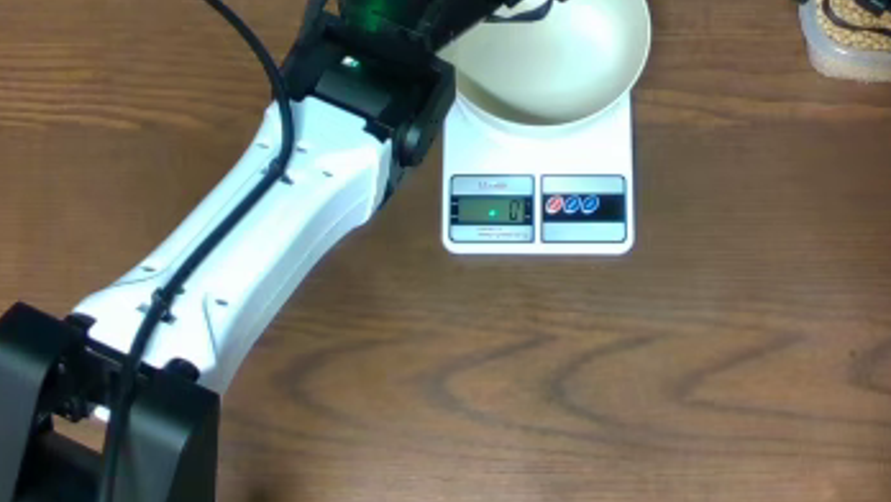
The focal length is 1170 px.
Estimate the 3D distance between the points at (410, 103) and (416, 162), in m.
0.04
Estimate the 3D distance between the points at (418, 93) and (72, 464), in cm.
24.1
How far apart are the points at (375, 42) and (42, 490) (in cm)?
27.5
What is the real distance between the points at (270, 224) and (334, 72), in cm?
11.1
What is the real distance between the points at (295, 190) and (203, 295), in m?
0.07
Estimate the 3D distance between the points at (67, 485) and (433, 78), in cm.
27.4
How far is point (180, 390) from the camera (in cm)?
43.7
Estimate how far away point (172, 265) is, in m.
0.48
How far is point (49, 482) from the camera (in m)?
0.47
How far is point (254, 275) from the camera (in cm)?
49.3
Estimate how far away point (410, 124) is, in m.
0.59
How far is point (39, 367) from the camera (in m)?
0.44
